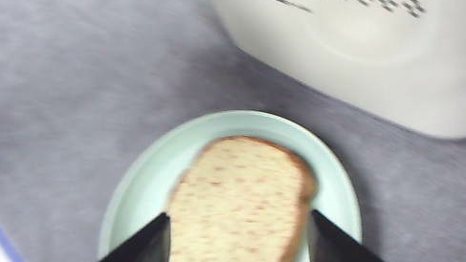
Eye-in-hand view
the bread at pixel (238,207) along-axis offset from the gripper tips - 18.2 centimeters
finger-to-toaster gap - 15.0 centimeters
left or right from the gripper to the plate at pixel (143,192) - left
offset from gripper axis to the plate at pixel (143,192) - 8.1 centimeters to the left; 12.0 centimeters down
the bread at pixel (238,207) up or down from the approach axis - down
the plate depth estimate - 37.3 centimeters
